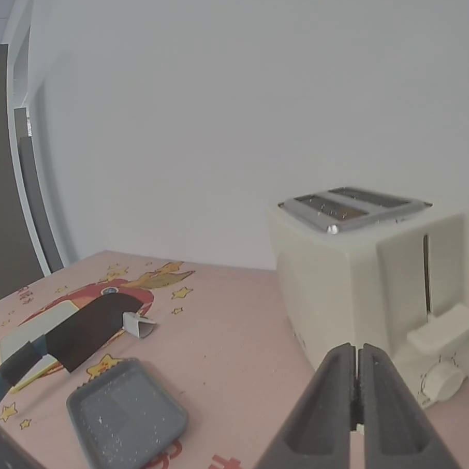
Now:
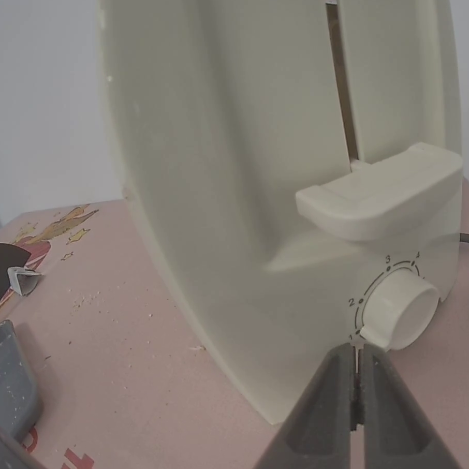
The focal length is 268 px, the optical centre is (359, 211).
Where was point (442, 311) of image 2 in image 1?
[468, 384]
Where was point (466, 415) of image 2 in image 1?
out of view
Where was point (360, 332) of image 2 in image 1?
[421, 391]
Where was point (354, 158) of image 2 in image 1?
[429, 313]
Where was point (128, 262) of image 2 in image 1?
[242, 328]
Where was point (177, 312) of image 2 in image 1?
[295, 371]
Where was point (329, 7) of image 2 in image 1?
[423, 256]
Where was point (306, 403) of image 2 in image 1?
on the gripper
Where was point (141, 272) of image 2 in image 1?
[257, 338]
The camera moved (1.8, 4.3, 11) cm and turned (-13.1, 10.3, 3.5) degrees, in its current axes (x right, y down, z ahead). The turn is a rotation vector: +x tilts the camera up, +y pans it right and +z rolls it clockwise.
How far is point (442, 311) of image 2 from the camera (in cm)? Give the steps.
Match in image 1: (468, 384)
Lens distortion: too large to triangulate
Estimated depth ≈ 13.9 cm
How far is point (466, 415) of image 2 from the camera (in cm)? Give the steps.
Match in image 1: out of view, so can't triangulate
Estimated depth ≈ 8.6 cm
